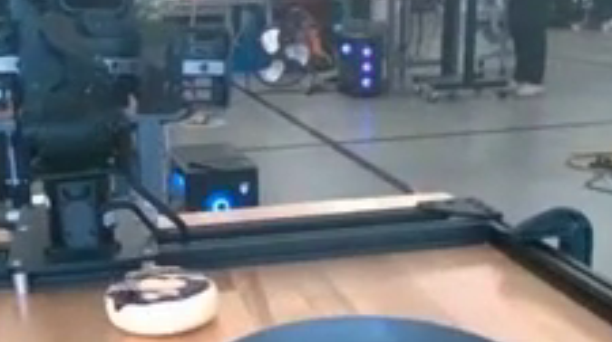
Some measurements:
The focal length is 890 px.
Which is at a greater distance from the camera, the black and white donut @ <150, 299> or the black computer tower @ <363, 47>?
black computer tower
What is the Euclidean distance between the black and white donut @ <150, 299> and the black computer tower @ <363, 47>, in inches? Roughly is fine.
152
